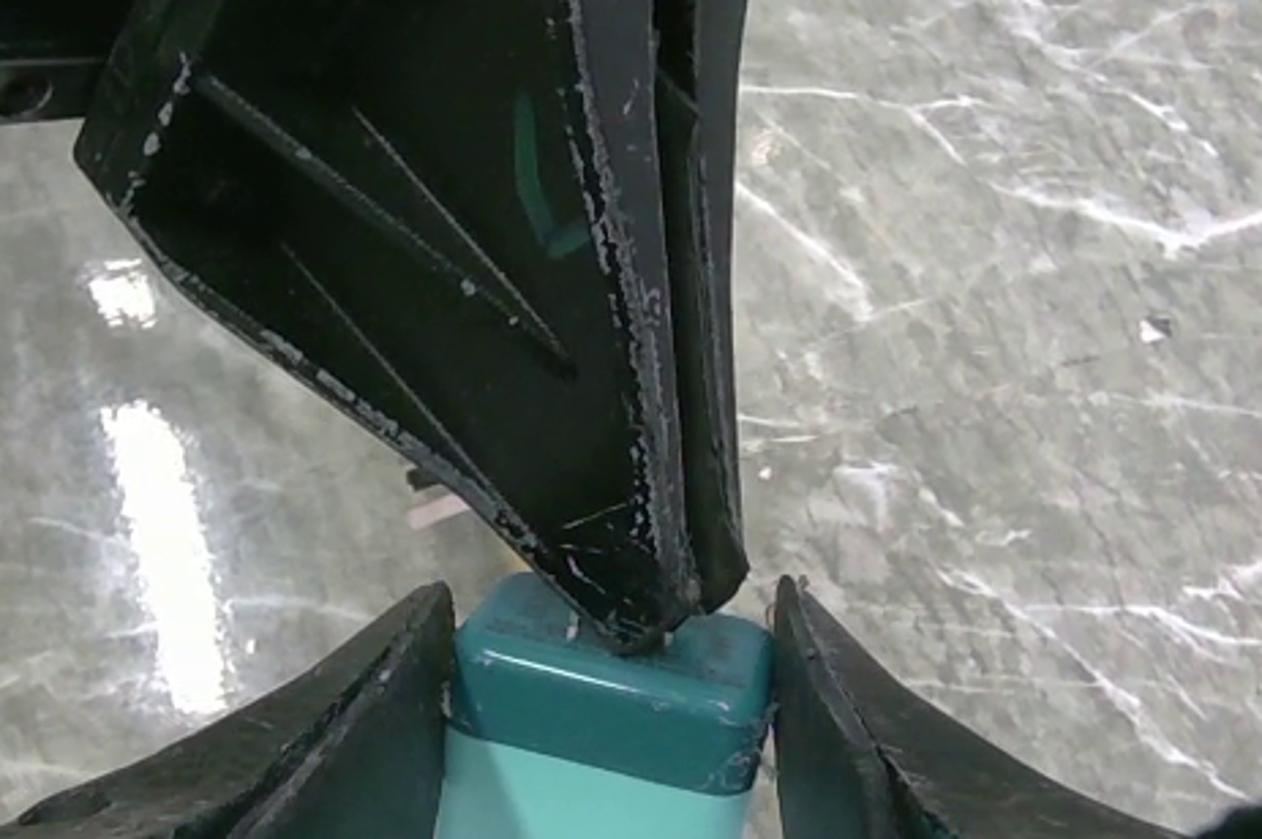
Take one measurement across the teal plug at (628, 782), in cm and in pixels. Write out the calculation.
Physical size ≈ 3.9 cm
Edges: (447, 745), (749, 807)
Apparent size = sqrt((749 - 447)^2 + (807 - 745)^2) = 308 px
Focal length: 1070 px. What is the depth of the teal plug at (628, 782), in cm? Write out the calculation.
Depth = focal length * physical size / apparent size = 1070 * 3.9 / 308 = 13.5 cm
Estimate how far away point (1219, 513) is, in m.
0.380
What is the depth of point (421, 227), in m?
0.117
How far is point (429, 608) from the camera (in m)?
0.133
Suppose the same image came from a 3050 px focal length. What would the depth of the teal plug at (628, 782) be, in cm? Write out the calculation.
Depth = focal length * physical size / apparent size = 3050 * 3.9 / 308 = 38.6 cm
